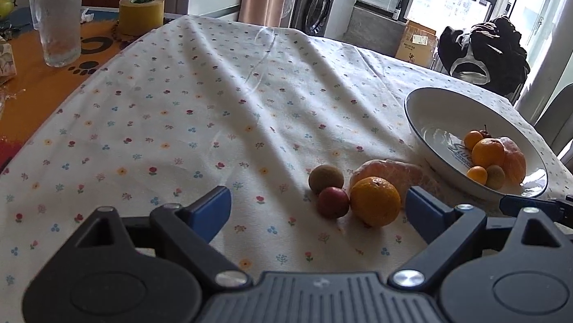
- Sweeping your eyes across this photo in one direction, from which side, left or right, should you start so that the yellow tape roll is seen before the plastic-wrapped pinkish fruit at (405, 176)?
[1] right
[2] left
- 2
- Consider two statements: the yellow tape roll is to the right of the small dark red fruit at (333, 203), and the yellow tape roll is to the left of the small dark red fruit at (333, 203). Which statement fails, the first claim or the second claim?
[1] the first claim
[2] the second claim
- 1
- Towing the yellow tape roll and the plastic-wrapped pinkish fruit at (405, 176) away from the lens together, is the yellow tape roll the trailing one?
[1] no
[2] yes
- 1
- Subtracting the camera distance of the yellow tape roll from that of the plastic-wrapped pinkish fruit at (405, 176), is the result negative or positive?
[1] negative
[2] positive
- 1
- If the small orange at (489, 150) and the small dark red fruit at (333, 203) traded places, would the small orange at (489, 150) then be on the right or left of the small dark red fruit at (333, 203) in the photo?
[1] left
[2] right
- 1
